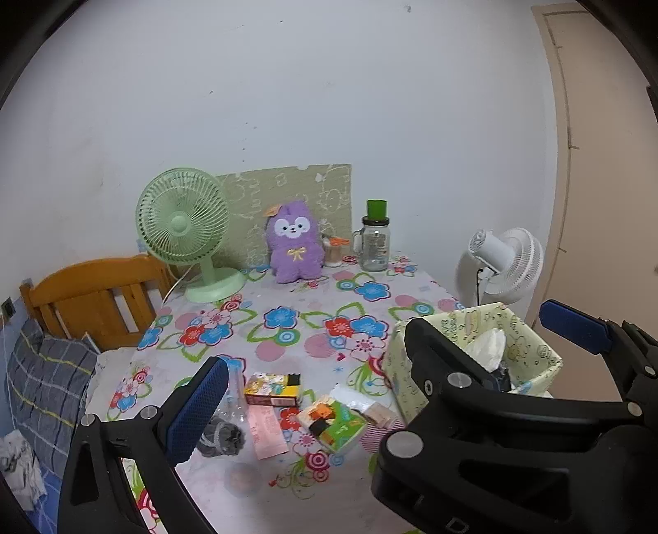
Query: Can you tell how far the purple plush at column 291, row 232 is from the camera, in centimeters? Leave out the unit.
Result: 62.8
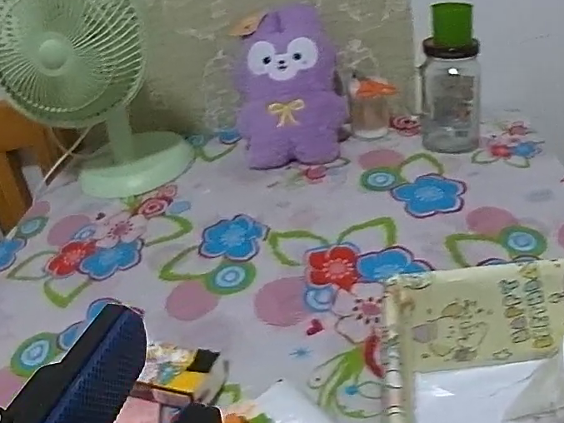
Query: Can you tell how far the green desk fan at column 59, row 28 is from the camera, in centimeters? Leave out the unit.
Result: 47.5
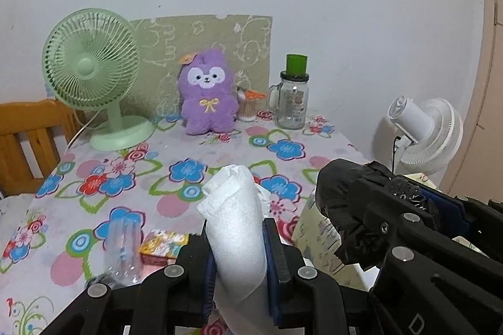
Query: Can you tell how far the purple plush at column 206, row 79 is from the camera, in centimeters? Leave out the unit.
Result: 58.6
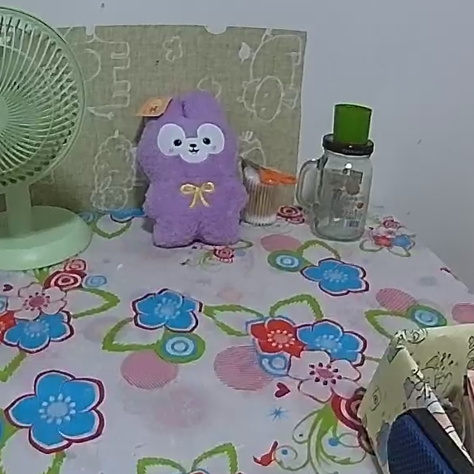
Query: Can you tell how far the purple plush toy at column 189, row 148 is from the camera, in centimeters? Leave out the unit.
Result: 67.3
